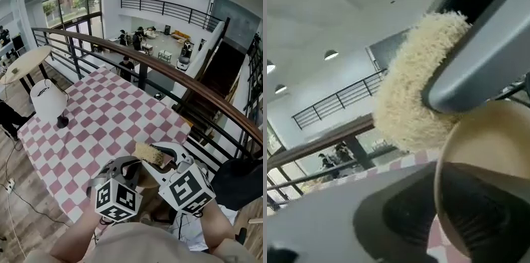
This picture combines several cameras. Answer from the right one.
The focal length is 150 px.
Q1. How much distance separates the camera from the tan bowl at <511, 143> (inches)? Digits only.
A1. 4.5

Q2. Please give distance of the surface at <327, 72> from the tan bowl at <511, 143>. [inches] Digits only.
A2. 268.4

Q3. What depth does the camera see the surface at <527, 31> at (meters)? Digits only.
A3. 0.041

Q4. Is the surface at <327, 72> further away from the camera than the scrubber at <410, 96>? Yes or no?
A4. Yes

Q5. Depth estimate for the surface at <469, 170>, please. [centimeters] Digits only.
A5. 7.4

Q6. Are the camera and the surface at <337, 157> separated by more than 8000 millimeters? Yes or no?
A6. No

